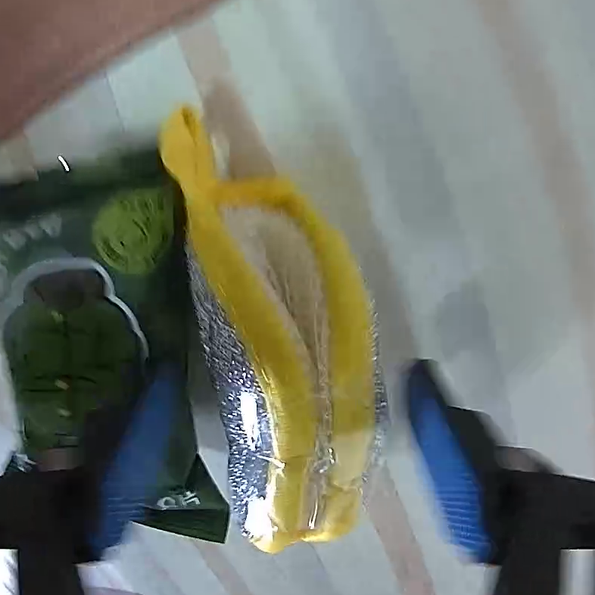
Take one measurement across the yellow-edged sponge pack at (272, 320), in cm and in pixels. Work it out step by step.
True size ≈ 4.0 cm
Edges: (200, 336), (370, 300)
Size in pixels = √((370 − 200)² + (336 − 300)²) = 174 px
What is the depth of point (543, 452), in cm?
13.3
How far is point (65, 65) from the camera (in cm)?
14.7
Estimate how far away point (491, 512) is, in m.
0.066
